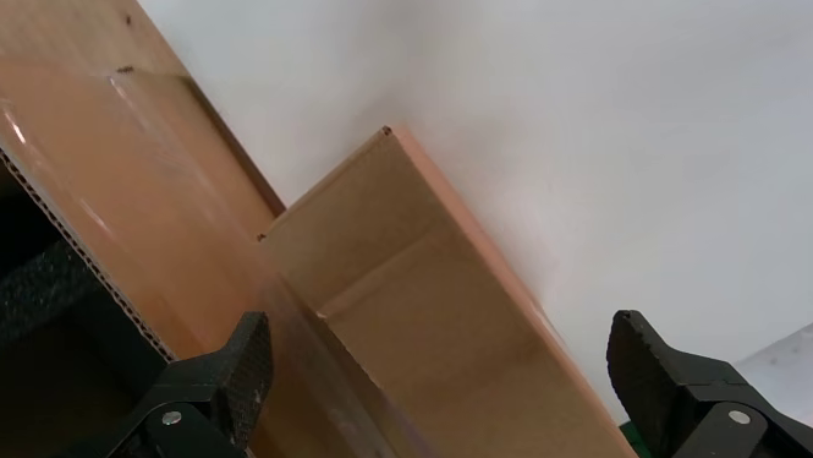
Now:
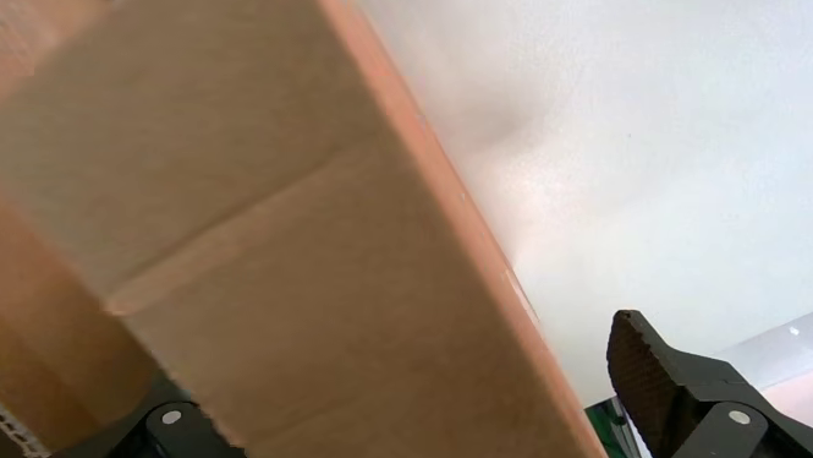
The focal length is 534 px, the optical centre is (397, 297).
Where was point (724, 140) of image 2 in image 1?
[698, 191]
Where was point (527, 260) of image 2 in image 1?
[549, 304]
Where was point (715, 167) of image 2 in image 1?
[695, 213]
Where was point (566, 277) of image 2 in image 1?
[584, 315]
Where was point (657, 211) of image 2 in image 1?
[652, 253]
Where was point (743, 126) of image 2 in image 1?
[712, 179]
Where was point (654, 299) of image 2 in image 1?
[664, 327]
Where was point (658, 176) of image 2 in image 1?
[648, 226]
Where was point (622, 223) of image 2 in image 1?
[625, 266]
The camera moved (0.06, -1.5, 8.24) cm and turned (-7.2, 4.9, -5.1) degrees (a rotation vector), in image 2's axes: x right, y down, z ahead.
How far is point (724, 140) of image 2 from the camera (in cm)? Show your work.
Match in image 1: (698, 191)
Lens distortion: small
With the camera's turn undone = (698, 191) rotated by (7.2, -4.9, 5.1) degrees = (659, 151)
Shift in x = 659 - 724 = -65 px
Pixels from centre = 659 - 397 = 262 px
Depth = (focal length × move right - pixels from centre × move ahead) / shift = (534 × 0.06 - 262 × 8.24) / (-65) = (32.04 - 2158.88) / (-65) = -2126.84 / (-65) = 32.7 cm
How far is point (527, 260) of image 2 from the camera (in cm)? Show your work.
Match in image 1: (549, 304)
Lens distortion: small
With the camera's turn undone = (549, 304) rotated by (7.2, -4.9, 5.1) degrees = (503, 249)
Shift in x = 503 - 527 = -24 px
Pixels from centre = 503 - 397 = 106 px
Depth = (focal length × move right - pixels from centre × move ahead) / shift = (534 × 0.06 - 106 × 8.24) / (-24) = (32.04 - 873.44) / (-24) = -841.4 / (-24) = 35.1 cm
